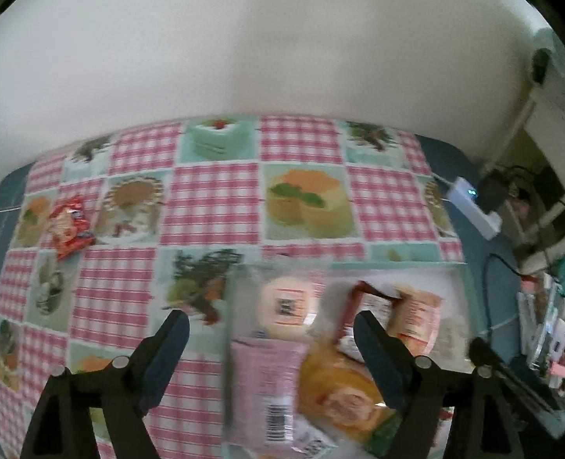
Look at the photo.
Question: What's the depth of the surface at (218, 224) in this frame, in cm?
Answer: about 27.7 cm

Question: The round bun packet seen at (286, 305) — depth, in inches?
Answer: about 7.4 in

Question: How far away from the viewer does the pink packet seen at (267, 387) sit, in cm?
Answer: about 14.7 cm

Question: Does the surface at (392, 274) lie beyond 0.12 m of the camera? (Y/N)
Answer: Y

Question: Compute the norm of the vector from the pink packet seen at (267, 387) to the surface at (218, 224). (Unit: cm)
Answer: about 18.9 cm

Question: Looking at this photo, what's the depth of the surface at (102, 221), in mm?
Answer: about 268 mm

